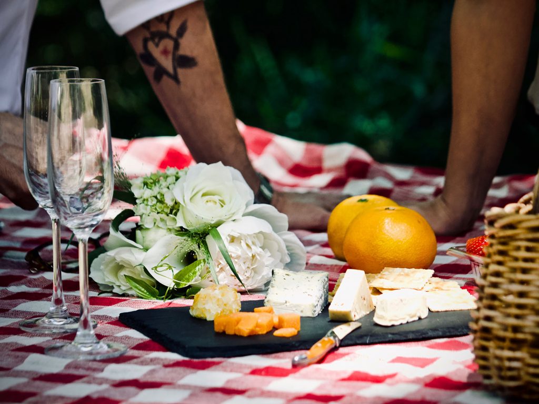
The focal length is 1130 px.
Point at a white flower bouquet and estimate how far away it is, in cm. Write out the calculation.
Location: (193, 235)
Edges: (93, 251), (287, 227)
Apparent size = √((287 − 93)² + (251 − 227)²) = 195 px
Real size ≈ 18.5 cm
Depth = focal length × real size / apparent size = 1130 × 18.5 / 195 = 107.2 cm
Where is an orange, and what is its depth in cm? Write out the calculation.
Location: (389, 240)
Edges: (343, 242), (435, 239)
Apparent size = √((435 − 343)² + (242 − 239)²) = 92 px
Real size ≈ 8.9 cm
Depth = focal length × real size / apparent size = 1130 × 8.9 / 92 = 109.3 cm
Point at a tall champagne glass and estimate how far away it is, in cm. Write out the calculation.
Location: (82, 186)
Edges: (77, 79), (86, 359)
Apparent size = √((86 − 77)² + (359 − 79)²) = 280 px
Real size ≈ 21.5 cm
Depth = focal length × real size / apparent size = 1130 × 21.5 / 280 = 86.8 cm
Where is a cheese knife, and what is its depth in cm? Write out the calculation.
Location: (325, 344)
Edges: (293, 366), (358, 321)
Apparent size = √((358 − 293)² + (366 − 321)²) = 79 px
Real size ≈ 6.3 cm
Depth = focal length × real size / apparent size = 1130 × 6.3 / 79 = 90.1 cm
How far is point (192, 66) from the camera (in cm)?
134.5
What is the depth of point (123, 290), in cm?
106.8
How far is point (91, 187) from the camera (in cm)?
87.0
